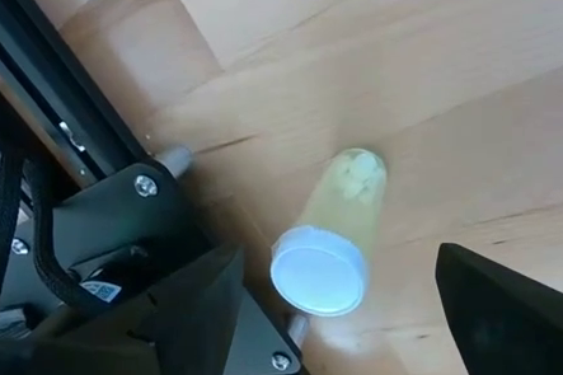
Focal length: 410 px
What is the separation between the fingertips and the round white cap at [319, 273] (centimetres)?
Approximately 0.7 centimetres.
